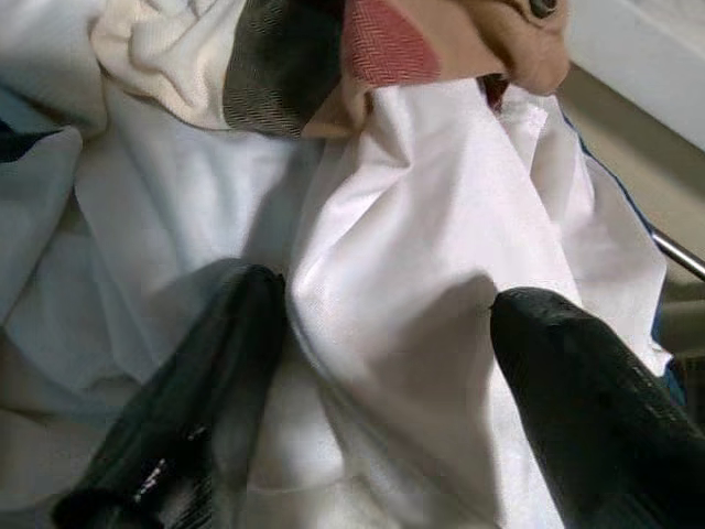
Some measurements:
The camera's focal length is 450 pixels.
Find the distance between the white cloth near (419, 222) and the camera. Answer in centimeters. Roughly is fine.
10

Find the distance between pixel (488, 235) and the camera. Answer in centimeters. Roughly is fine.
11

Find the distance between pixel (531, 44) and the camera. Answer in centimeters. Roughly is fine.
11

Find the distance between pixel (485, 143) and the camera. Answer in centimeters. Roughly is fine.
11

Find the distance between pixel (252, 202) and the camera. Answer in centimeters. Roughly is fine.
11

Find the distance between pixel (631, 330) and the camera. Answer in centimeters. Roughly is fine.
16

